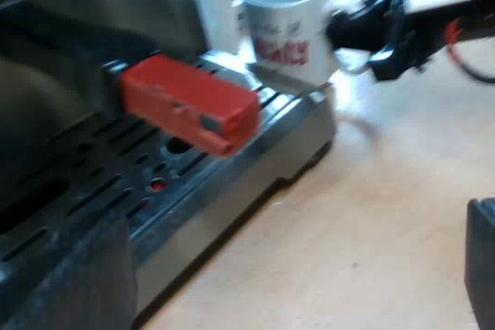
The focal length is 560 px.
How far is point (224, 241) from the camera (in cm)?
38.3
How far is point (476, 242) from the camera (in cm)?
11.3
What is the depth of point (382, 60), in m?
0.413
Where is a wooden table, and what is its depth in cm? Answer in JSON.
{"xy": [396, 191], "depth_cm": 42.0}
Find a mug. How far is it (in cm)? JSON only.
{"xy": [286, 17], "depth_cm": 47.0}
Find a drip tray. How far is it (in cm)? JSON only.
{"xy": [213, 172], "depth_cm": 36.1}
